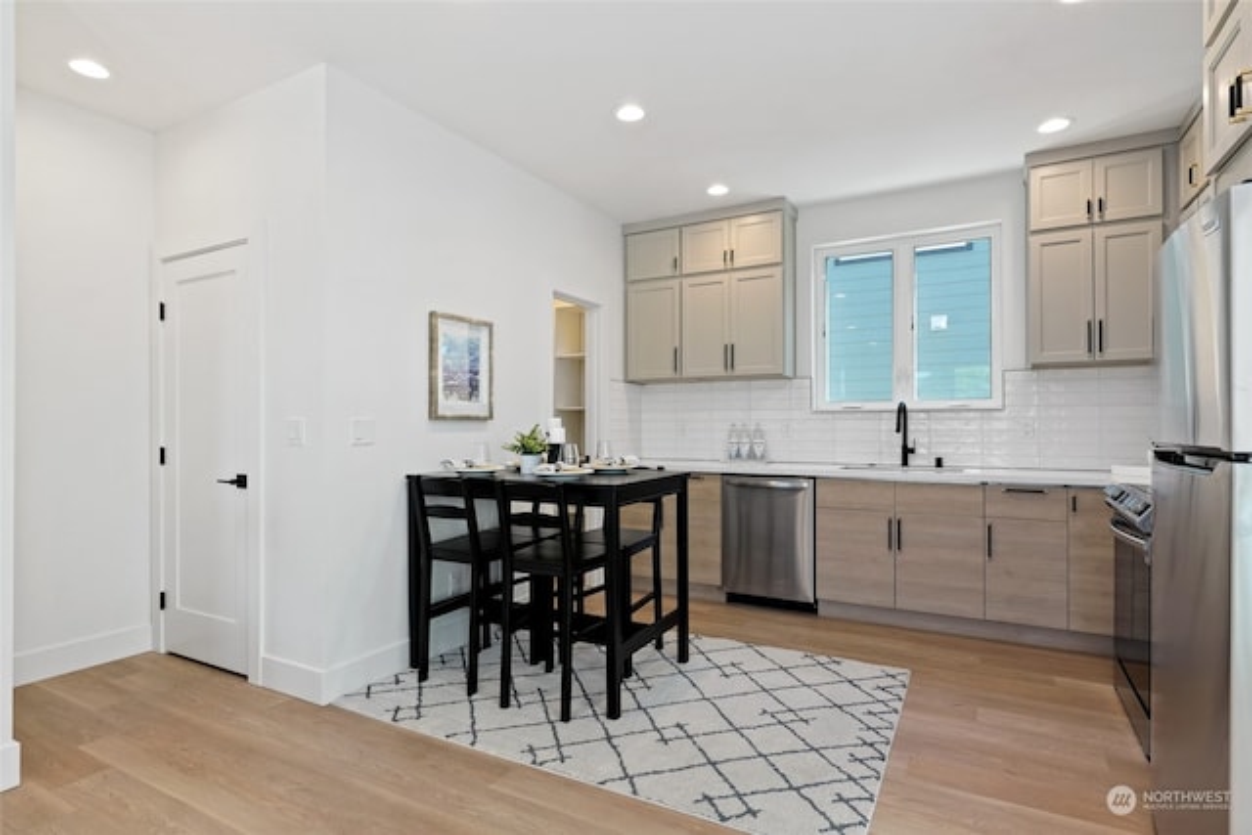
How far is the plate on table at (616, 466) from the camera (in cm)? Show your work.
Edges: (590, 467), (639, 465)
Real span ≈ 25.5 cm
Span in the image = √((639 − 590)² + (467 − 465)²) = 49 px
Focal length ≈ 660 px
Depth = focal length × real span / span in the image = 660 × 25.5 / 49 = 343.5 cm
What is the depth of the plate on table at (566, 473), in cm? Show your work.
Edges: (534, 473), (592, 474)
Real span ≈ 28.5 cm
Span in the image = √((592 − 534)² + (474 − 473)²) = 58 px
Depth = focal length × real span / span in the image = 660 × 28.5 / 58 = 324.3 cm
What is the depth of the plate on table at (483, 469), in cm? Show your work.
Edges: (455, 469), (505, 469)
Real span ≈ 25.6 cm
Span in the image = 505 − 455 = 50 px
Depth = focal length × real span / span in the image = 660 × 25.6 / 50 = 337.9 cm
